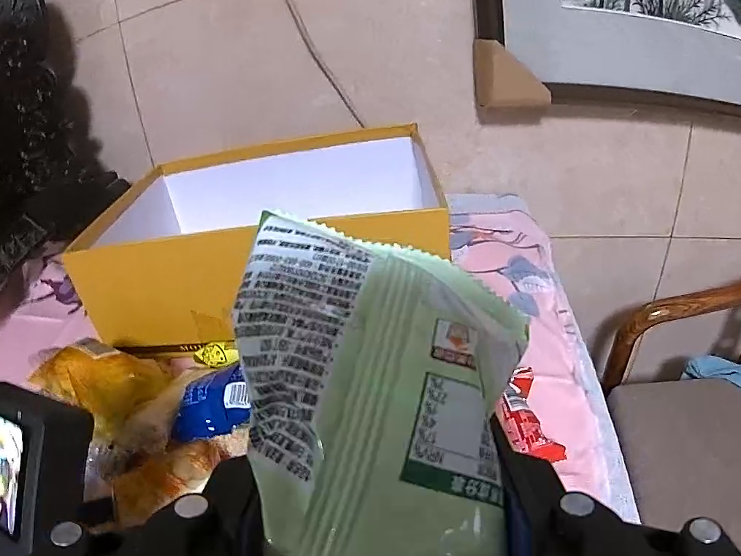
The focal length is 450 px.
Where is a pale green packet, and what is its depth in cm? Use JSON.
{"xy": [383, 413], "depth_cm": 8.9}
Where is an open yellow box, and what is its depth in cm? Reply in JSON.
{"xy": [160, 291], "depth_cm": 32.8}
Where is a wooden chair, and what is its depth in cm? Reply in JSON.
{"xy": [720, 472], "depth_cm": 45.9}
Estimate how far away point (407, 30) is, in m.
0.466
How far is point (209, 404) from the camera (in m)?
0.252
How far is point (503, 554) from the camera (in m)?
0.077
